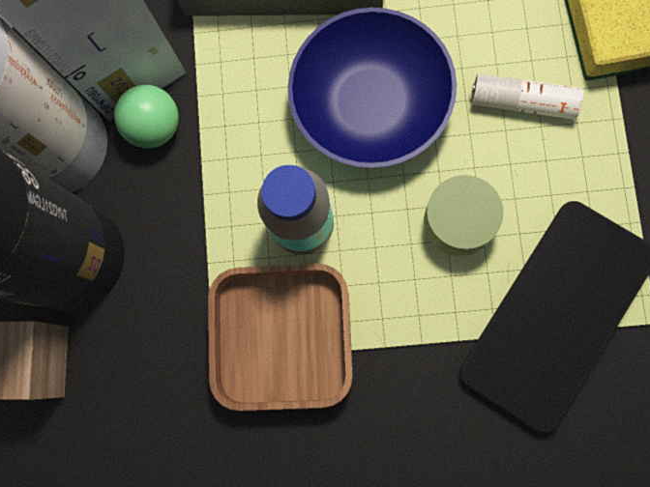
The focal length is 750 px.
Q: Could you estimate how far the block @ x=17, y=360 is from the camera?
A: ~45.1 centimeters
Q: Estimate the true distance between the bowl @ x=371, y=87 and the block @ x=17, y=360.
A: ~29.2 centimeters
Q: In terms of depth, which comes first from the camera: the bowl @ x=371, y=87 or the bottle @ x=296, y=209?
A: the bottle
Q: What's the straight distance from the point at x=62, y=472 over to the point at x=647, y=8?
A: ~49.2 centimeters
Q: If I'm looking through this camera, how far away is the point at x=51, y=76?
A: ~44.0 centimeters
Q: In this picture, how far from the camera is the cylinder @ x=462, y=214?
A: ~47.4 centimeters
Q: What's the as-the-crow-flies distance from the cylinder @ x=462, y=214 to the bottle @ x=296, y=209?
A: ~11.9 centimeters
